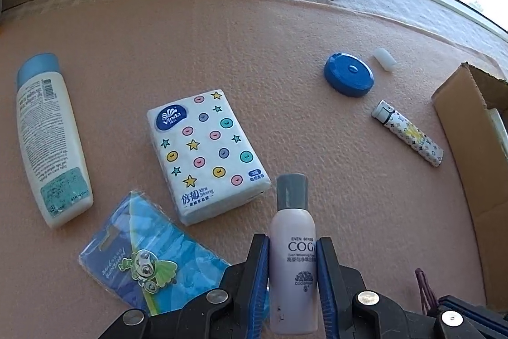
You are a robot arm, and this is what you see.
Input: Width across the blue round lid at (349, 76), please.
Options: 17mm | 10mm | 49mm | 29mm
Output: 49mm
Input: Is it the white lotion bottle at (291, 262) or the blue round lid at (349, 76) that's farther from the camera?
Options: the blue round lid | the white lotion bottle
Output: the blue round lid
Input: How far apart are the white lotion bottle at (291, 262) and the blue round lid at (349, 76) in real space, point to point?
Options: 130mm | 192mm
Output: 192mm
